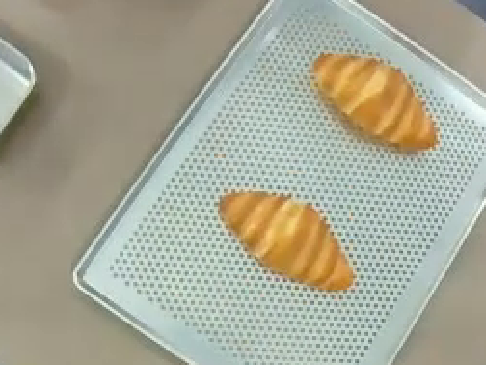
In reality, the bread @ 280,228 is 69 mm wide.
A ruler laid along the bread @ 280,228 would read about 130 mm.
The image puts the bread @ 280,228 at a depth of 643 mm.
